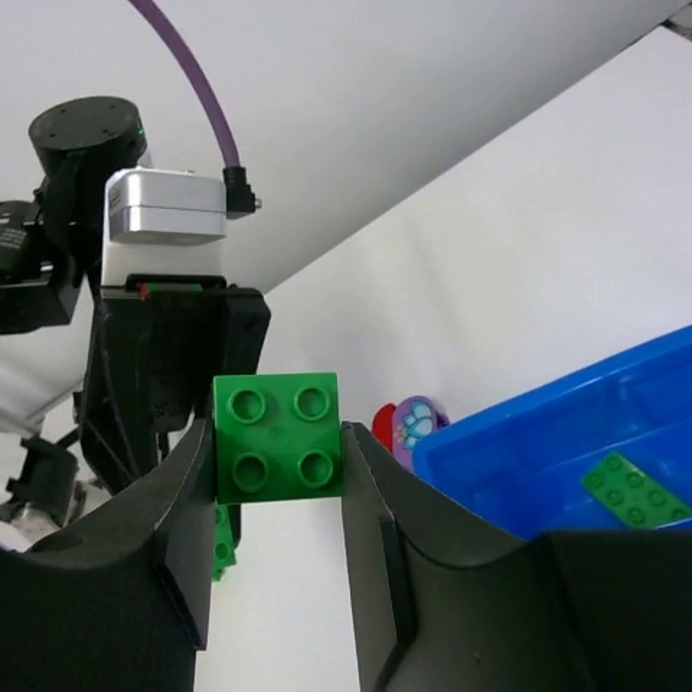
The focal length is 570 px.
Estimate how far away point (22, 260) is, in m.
0.319
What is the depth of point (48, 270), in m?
0.328
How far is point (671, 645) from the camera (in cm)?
3.0
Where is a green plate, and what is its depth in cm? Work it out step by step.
Pixel: (632, 489)
Edge pixels: (620, 518), (651, 479)
Span in the image = sqrt((651 - 620)**2 + (518 - 479)**2) = 50 px
True span ~ 3.1 cm
Depth = focal length * true span / span in the image = 570 * 3.1 / 50 = 35.3 cm
